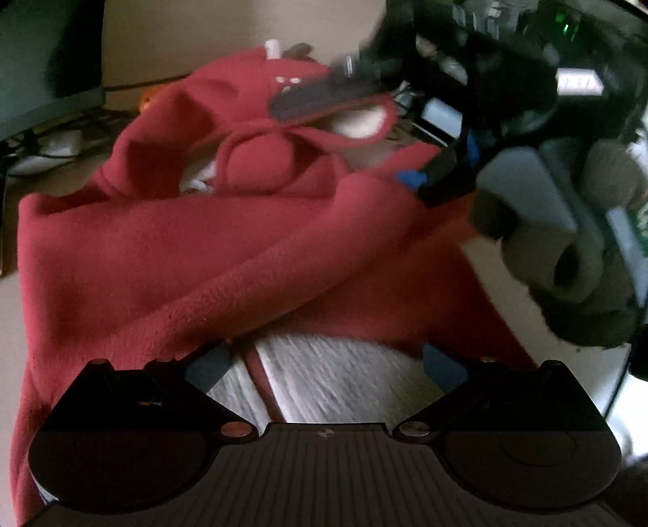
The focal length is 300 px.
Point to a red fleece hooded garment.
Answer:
(203,251)

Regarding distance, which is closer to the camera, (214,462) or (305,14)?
(214,462)

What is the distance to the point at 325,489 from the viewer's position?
0.044m

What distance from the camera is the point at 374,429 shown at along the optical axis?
6.2 centimetres

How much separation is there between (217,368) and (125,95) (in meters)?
0.358

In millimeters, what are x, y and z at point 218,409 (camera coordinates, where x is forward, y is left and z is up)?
(69, 28, -36)

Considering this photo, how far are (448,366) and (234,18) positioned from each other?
43.3 centimetres

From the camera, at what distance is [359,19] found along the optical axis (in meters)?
0.356

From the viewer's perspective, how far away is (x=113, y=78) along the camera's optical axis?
0.239 meters

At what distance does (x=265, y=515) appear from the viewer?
1.45 inches

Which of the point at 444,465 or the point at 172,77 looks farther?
the point at 172,77

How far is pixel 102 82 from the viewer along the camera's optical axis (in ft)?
0.762

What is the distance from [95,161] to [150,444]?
0.356m

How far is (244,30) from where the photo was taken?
29.3 cm

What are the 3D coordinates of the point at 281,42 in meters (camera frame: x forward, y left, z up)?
(0.334, 0.065, 0.324)

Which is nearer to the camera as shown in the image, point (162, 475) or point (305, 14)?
point (162, 475)

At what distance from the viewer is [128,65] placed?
240 mm

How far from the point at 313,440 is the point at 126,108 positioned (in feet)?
1.337

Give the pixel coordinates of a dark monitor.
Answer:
(45,53)
